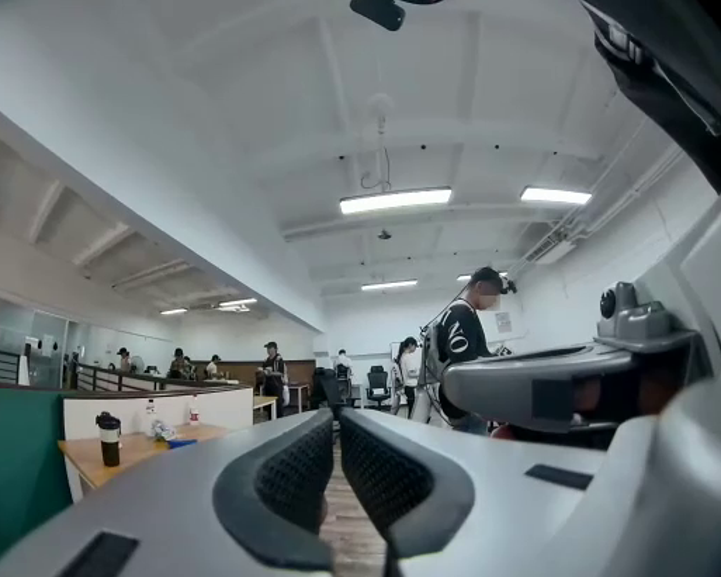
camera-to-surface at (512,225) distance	12 ft
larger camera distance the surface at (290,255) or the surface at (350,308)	the surface at (350,308)
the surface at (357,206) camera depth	7 ft
